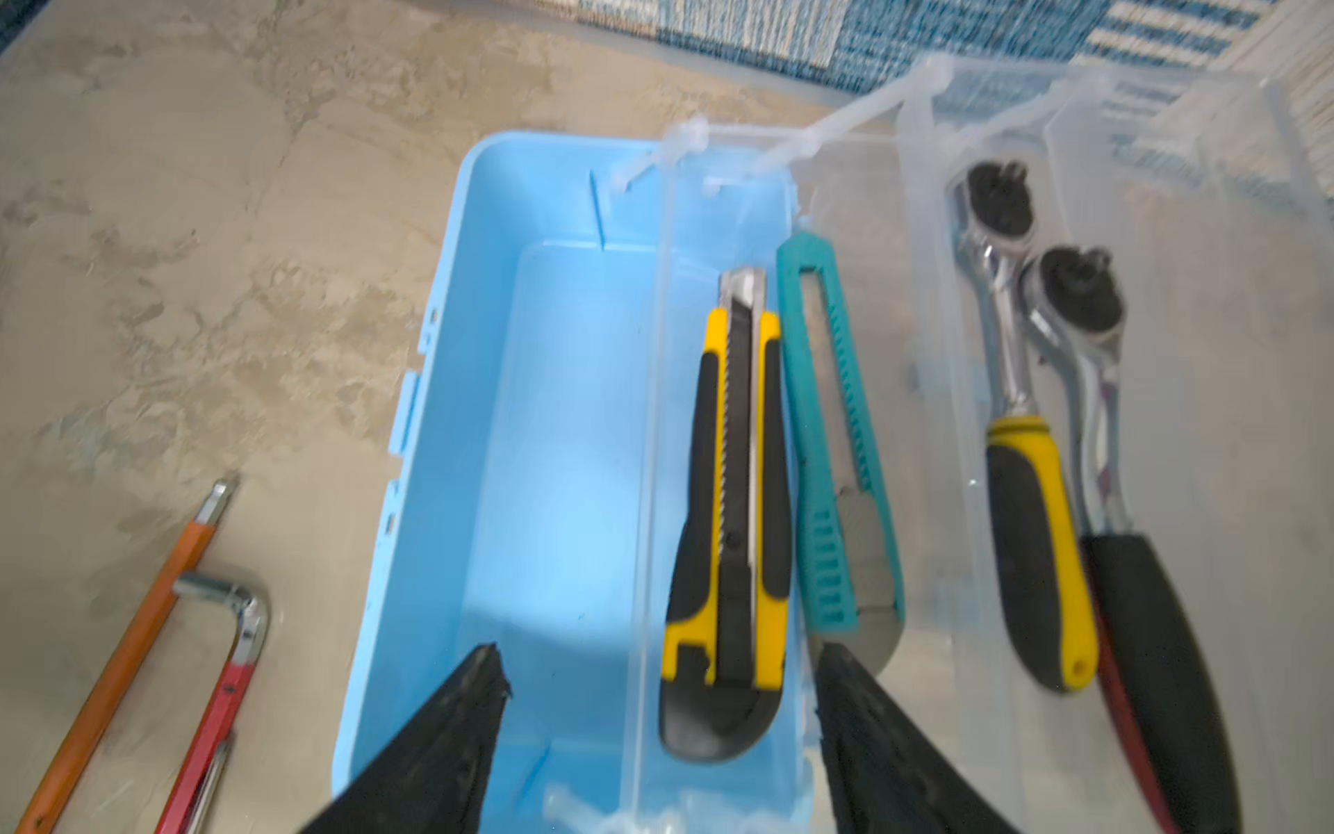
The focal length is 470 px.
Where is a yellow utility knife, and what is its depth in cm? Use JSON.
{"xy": [728, 520], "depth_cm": 15.9}
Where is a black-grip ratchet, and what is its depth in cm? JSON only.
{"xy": [1140, 614], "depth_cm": 11.8}
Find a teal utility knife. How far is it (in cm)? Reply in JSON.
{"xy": [838, 447], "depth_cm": 17.0}
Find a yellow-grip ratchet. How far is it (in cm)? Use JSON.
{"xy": [1032, 520], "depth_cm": 12.4}
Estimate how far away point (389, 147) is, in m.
0.317
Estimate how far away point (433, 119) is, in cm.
32.3
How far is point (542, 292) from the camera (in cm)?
27.9
